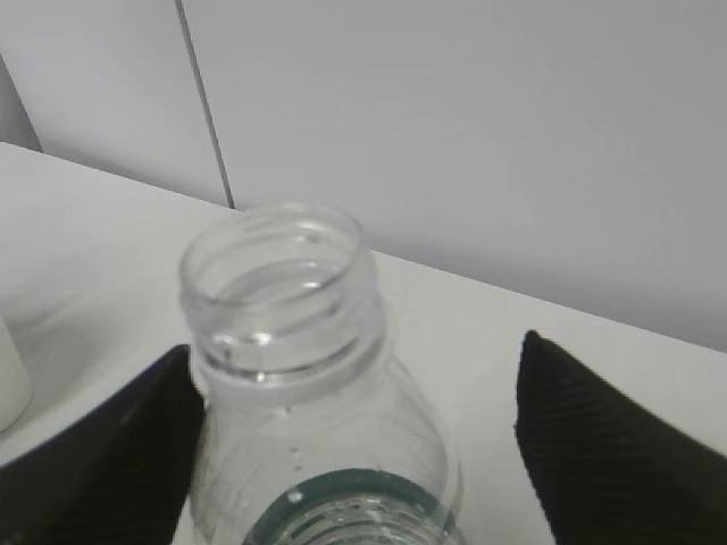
Camera-wise, the bottle at (295, 342) or the spot at pixel (235, 91), which is closer? Answer in a sentence.

Looking at the bottle at (295, 342) and the spot at pixel (235, 91), what sits nearer the lens is the bottle at (295, 342).

Camera-wise, the spot at pixel (56, 192) or the spot at pixel (642, 513), which is closer? Answer in a sentence.

Looking at the spot at pixel (56, 192) and the spot at pixel (642, 513), what sits nearer the lens is the spot at pixel (642, 513).

Camera-wise, the spot at pixel (174, 259) or the spot at pixel (337, 390), which is closer? Answer in a sentence.

Looking at the spot at pixel (174, 259) and the spot at pixel (337, 390), what sits nearer the lens is the spot at pixel (337, 390).

What's the range from the camera to the spot at pixel (385, 211) in centimeters? Answer in a sentence.

Looking through the camera, the spot at pixel (385, 211) is about 38.7 centimeters away.

